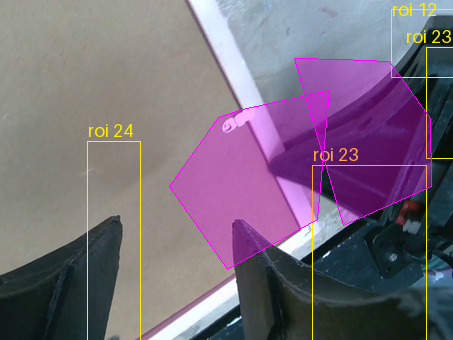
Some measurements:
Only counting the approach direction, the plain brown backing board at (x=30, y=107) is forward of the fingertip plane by 73 millimeters.
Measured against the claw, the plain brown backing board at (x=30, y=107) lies left.
